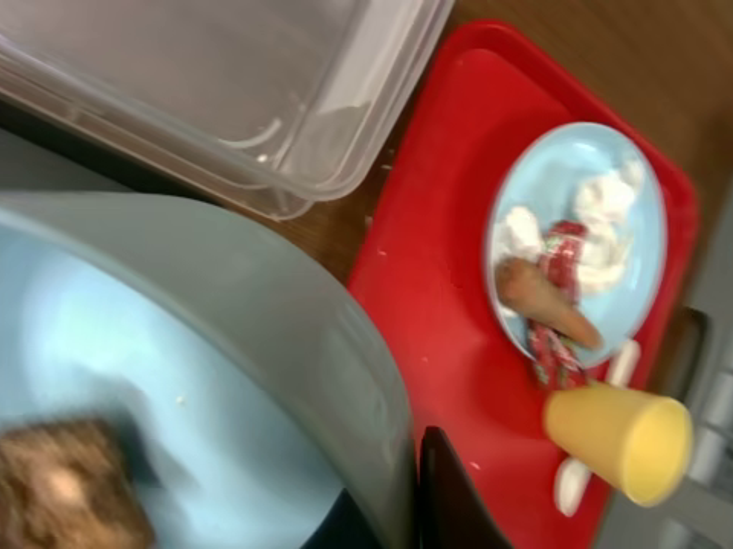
more distant: pixel <710, 173> or pixel <657, 410> ... pixel <710, 173>
pixel <104, 223> depth from viewpoint ... 68 mm
pixel <206, 372> distance from viewpoint ... 121 mm
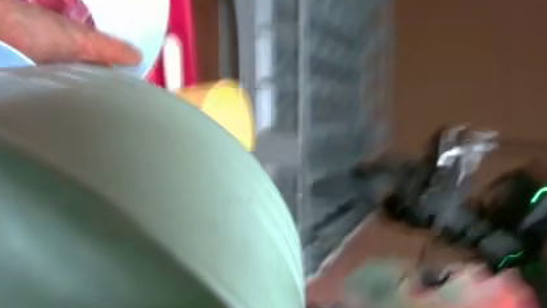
more distant: pixel <431, 113> or pixel <158, 9> ... pixel <431, 113>
pixel <466, 75> depth from viewpoint ... 927 mm
pixel <360, 40> distance from viewpoint ... 783 mm
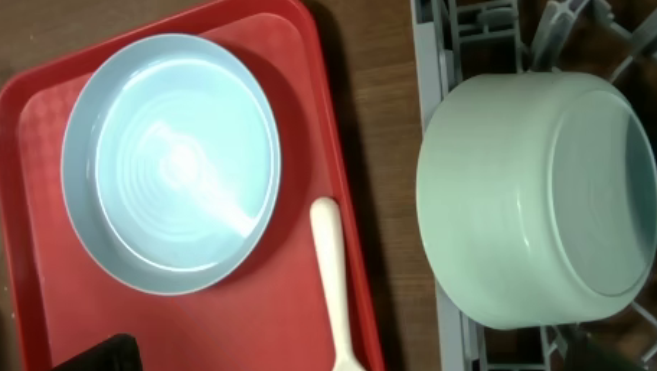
more distant: pixel <209, 285> or pixel <445, 367> ... pixel <209, 285>
pixel <372, 88> depth from viewpoint ... 312 mm
pixel <492, 341> distance from viewpoint ... 281 mm
